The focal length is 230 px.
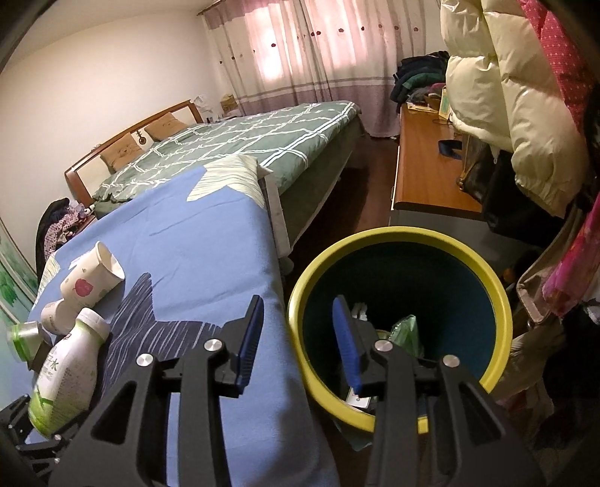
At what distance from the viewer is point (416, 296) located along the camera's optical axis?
0.939 ft

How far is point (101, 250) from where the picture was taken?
202mm

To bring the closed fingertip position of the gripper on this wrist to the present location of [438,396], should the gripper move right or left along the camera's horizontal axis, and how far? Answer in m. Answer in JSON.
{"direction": "right", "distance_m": 0.047}

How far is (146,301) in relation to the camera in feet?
0.639

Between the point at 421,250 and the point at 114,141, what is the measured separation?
2.768m

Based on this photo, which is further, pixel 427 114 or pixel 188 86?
pixel 188 86

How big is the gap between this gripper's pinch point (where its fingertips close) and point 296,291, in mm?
101

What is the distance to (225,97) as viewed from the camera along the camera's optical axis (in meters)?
2.856

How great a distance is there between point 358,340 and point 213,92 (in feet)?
12.308

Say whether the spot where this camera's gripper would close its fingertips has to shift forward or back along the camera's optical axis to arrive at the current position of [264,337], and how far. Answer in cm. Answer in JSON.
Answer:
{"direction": "forward", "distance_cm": 2.2}

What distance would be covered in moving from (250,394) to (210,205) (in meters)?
0.257

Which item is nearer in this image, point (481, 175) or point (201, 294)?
point (201, 294)

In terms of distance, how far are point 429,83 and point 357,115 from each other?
740 mm

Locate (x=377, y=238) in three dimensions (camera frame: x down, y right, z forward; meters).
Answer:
(-0.008, 0.098, 0.270)

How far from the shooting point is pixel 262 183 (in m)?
0.458

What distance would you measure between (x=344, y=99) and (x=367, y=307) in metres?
2.783

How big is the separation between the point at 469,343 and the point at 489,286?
73mm

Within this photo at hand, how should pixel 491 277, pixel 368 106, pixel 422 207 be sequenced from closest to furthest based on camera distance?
pixel 491 277 < pixel 422 207 < pixel 368 106

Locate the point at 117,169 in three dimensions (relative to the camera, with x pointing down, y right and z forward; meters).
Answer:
(-0.735, -1.744, 1.650)

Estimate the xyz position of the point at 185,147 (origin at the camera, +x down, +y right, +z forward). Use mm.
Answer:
(-894, -1015, 1783)

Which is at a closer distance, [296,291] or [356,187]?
[296,291]

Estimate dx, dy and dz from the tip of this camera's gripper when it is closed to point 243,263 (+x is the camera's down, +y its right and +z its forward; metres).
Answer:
(-0.019, -0.051, 0.081)

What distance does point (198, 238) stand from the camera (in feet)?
0.839

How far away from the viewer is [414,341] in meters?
0.266

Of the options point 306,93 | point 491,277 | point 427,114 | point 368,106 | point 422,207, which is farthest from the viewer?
point 306,93

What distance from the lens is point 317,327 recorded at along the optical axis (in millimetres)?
249

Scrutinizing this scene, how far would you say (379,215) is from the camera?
1553mm
